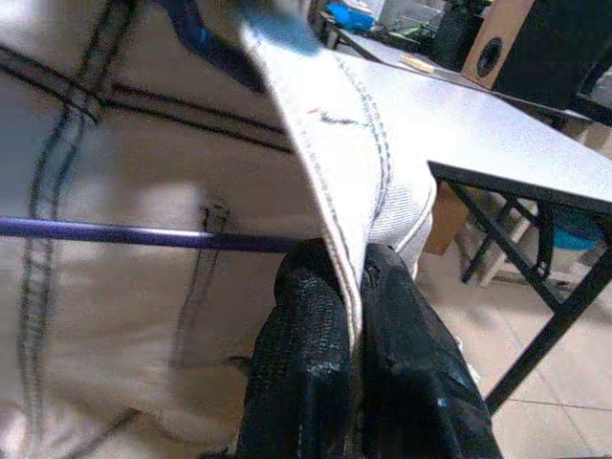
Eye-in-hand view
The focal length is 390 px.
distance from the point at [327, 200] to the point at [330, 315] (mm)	19
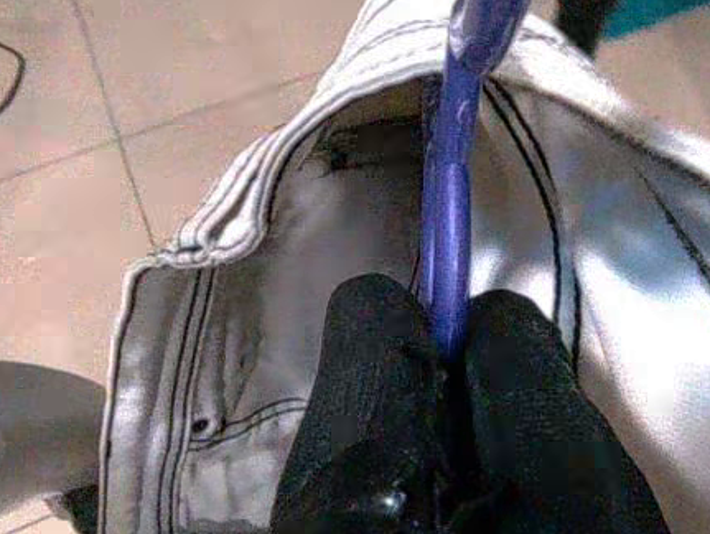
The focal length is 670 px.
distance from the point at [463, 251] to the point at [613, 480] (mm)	36
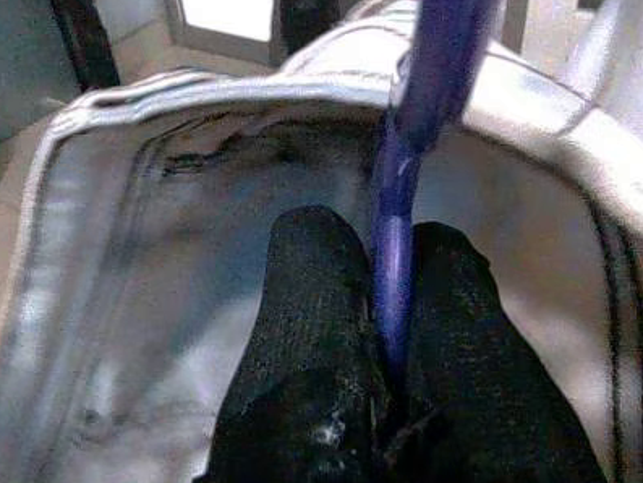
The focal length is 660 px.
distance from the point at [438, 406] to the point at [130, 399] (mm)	91
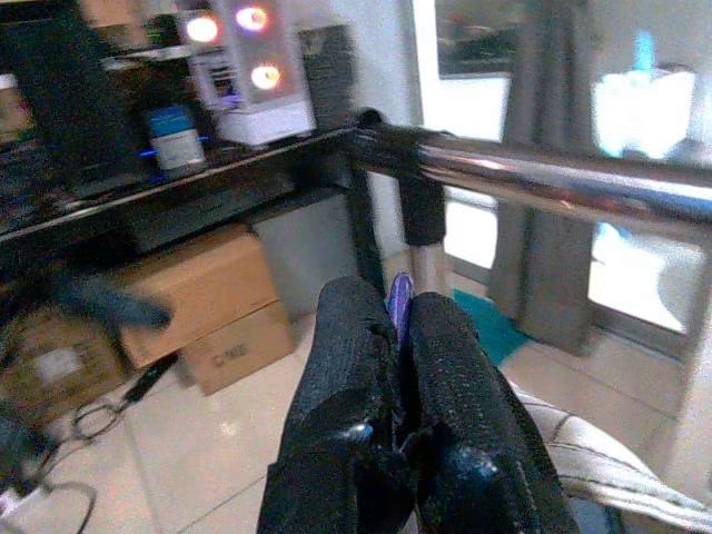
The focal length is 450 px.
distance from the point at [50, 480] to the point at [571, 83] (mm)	1562
